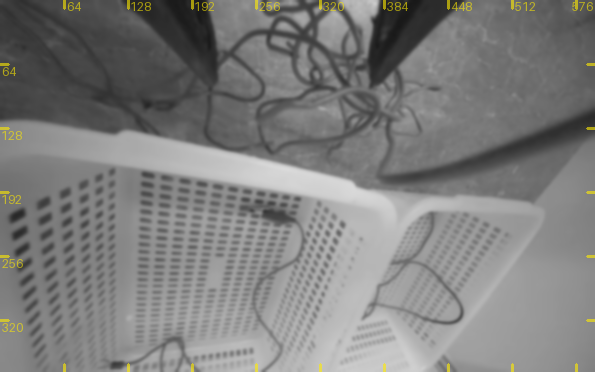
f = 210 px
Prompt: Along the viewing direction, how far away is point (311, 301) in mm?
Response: 261 mm

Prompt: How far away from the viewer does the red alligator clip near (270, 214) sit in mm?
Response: 247 mm

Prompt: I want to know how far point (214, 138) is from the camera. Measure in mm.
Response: 207 mm

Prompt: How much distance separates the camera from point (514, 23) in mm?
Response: 260 mm

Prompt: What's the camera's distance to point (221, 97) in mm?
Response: 195 mm

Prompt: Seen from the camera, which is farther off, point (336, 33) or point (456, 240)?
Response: Point (456, 240)

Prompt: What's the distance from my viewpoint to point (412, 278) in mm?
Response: 421 mm

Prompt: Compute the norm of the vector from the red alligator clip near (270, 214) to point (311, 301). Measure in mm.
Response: 116 mm

